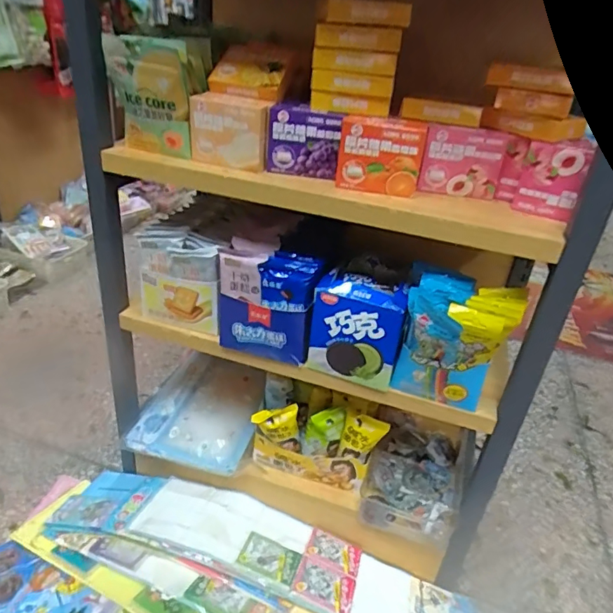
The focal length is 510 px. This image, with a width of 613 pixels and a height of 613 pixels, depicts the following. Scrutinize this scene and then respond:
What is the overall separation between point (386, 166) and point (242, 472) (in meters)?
0.553

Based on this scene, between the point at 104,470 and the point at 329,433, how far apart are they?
1.543ft

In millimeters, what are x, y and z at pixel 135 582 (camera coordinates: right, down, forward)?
(-248, 400, 736)

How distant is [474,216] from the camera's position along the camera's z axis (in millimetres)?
584

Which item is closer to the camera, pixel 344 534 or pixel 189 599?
pixel 189 599

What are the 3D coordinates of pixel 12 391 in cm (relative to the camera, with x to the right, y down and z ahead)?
(-66.8, 19.2, 115.4)

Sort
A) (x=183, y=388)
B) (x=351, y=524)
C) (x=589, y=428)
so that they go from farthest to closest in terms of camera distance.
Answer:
(x=589, y=428), (x=183, y=388), (x=351, y=524)

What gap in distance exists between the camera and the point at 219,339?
74.8cm

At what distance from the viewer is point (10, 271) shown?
150.9 centimetres

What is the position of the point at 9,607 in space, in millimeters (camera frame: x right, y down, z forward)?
(-422, 428, 721)

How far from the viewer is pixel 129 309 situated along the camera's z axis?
30.89 inches

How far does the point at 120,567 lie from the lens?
2.484 ft

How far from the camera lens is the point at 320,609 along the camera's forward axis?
2.373 feet

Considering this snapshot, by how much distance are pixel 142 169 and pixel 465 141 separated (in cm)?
40.5

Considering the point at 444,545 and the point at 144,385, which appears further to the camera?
the point at 144,385

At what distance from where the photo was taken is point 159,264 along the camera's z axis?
0.723 m

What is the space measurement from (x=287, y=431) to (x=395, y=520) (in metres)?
0.212

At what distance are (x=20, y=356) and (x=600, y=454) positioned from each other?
141.1cm

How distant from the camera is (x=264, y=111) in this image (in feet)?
1.941

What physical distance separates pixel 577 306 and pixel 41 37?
1.907 m

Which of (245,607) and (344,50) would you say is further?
(245,607)

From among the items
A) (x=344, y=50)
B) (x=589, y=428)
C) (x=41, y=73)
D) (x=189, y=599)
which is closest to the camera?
(x=344, y=50)

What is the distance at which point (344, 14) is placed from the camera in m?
0.532
